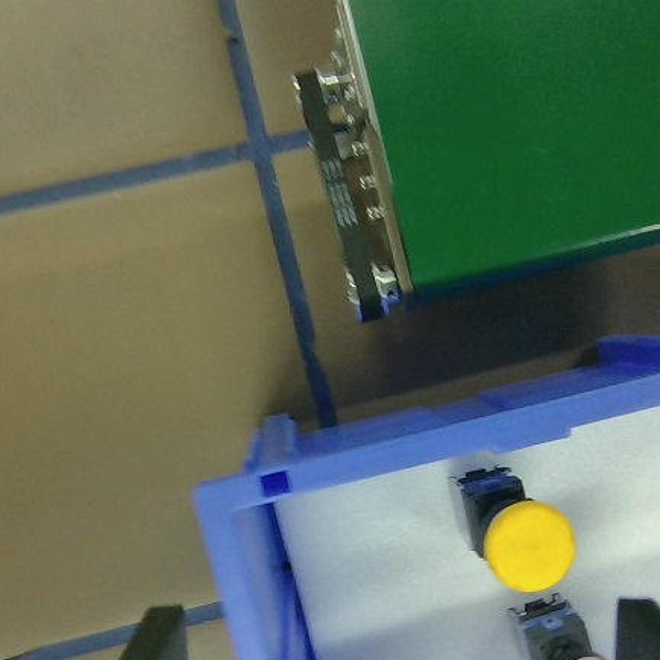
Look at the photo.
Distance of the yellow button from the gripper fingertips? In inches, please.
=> 5.9
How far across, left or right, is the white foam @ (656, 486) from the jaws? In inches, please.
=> right by 6.1
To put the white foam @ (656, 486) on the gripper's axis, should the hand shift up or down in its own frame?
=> down
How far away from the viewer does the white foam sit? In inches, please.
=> 14.9
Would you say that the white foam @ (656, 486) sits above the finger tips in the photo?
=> yes
